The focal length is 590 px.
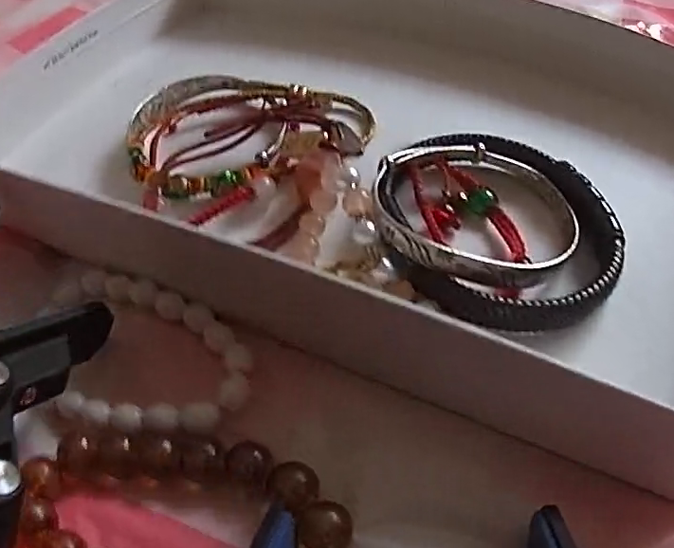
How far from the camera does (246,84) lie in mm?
226

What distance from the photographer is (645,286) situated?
161 mm

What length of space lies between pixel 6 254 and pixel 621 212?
0.703ft

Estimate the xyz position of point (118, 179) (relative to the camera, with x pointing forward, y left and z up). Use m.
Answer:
(0.206, 0.082, 0.037)

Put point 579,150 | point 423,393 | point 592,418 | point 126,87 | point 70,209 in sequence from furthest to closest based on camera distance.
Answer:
point 126,87 > point 579,150 > point 70,209 > point 423,393 > point 592,418

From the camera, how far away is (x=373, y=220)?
162mm

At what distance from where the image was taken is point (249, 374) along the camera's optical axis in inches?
5.69

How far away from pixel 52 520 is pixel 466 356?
10.1cm

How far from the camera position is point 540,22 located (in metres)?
0.23

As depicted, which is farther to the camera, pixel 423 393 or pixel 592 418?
pixel 423 393

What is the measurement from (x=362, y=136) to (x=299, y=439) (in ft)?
0.39

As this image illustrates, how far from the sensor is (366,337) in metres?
0.13

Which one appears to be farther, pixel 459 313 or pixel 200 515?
pixel 459 313

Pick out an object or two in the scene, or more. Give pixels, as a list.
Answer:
- white bead bracelet [186, 410]
- silver bangle [520, 271]

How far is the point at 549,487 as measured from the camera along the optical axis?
120 mm

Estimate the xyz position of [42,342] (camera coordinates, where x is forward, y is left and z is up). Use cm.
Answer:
(12.8, 7.2, -1.3)

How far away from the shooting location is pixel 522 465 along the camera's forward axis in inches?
4.89

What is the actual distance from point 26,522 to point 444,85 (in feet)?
0.70
